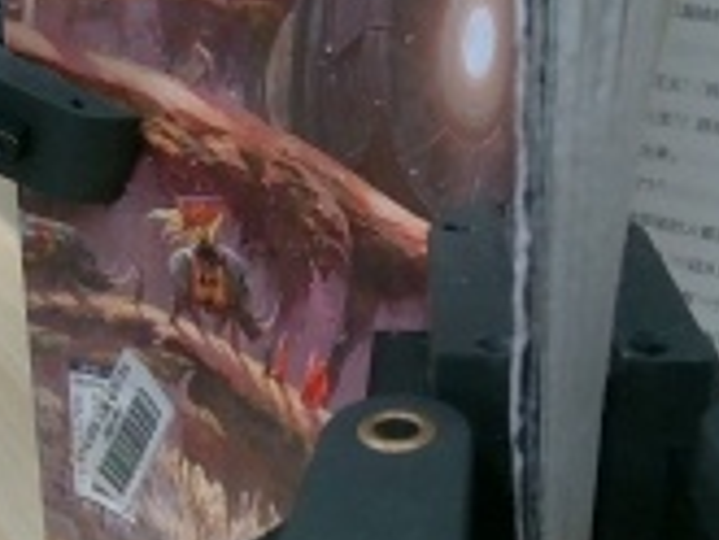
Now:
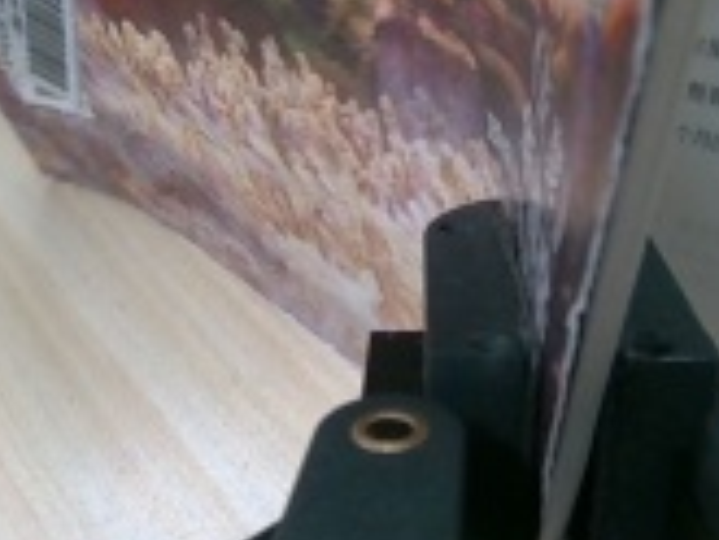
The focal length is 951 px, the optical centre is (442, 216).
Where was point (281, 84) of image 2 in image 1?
hidden
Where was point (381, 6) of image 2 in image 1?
hidden
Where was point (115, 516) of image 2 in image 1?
out of view
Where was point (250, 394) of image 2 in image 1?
out of view
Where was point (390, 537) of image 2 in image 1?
on the gripper
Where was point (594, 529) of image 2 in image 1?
on the gripper
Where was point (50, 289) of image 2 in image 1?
out of view
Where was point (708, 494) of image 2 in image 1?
on the gripper
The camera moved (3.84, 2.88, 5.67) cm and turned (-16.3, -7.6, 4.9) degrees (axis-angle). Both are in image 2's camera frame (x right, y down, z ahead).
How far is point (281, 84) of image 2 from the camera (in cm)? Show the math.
Same point in image 1: hidden, so can't triangulate
Depth ≈ 13.0 cm
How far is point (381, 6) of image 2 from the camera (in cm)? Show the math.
Same point in image 1: hidden, so can't triangulate
Depth ≈ 9.6 cm
